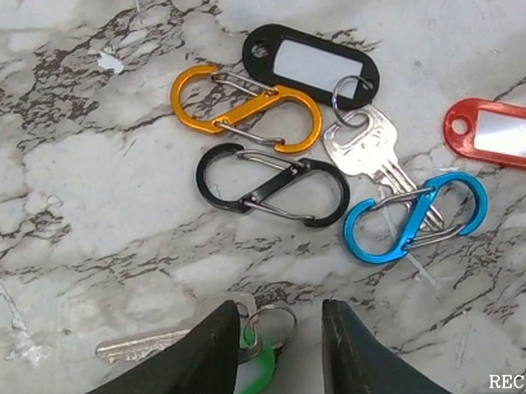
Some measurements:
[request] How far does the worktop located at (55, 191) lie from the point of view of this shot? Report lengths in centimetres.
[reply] 17.2
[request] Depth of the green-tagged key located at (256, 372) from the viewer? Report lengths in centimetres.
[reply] 16.0
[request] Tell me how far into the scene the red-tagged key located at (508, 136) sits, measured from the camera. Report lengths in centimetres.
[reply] 17.9
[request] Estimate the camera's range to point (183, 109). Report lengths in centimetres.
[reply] 17.8
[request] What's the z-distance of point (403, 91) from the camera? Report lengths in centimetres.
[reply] 18.3
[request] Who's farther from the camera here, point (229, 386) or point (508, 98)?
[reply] point (508, 98)
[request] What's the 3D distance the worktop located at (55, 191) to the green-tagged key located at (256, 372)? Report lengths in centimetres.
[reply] 8.8
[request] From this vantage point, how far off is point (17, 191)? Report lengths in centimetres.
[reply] 17.2
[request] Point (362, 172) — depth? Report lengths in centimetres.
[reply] 17.6
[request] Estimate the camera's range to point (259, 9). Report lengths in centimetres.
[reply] 18.7
